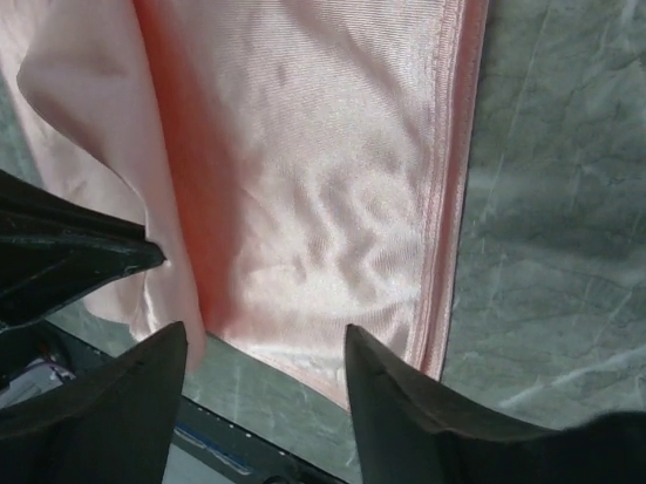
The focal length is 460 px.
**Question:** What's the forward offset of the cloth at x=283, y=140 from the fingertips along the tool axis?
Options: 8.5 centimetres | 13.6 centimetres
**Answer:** 8.5 centimetres

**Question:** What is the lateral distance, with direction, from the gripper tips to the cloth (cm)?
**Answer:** 0.6 centimetres right

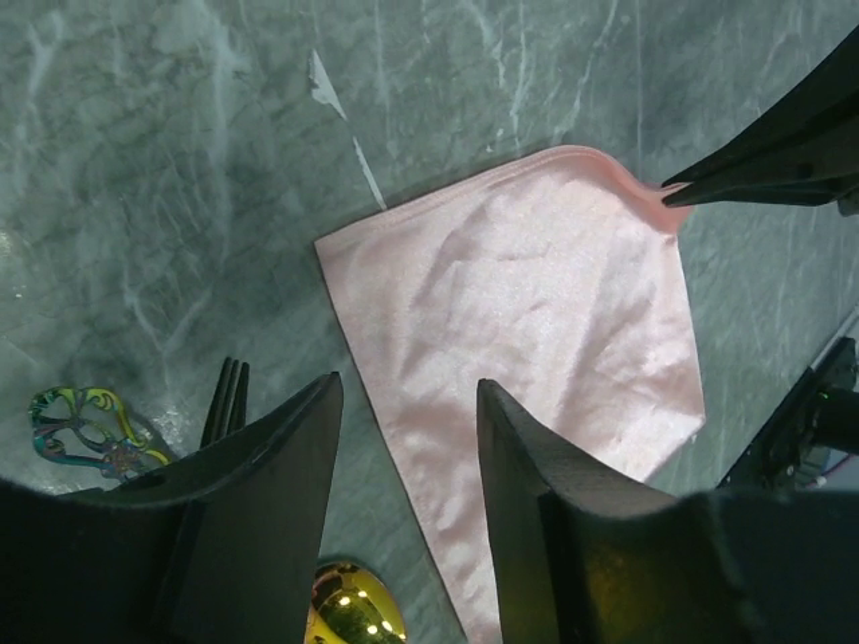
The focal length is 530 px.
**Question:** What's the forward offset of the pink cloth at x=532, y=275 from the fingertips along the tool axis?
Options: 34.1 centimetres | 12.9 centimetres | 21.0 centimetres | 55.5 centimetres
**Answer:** 12.9 centimetres

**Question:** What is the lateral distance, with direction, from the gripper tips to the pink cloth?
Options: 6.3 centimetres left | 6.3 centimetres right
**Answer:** 6.3 centimetres right

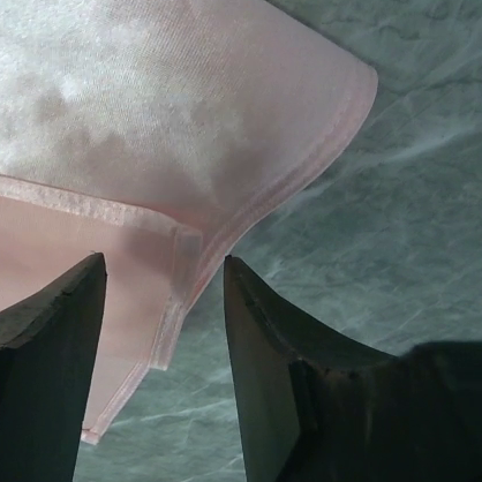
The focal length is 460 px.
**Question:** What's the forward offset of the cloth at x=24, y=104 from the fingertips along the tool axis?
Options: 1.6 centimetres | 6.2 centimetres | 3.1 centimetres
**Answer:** 3.1 centimetres

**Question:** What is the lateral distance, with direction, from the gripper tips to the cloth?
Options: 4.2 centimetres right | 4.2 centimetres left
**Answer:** 4.2 centimetres left

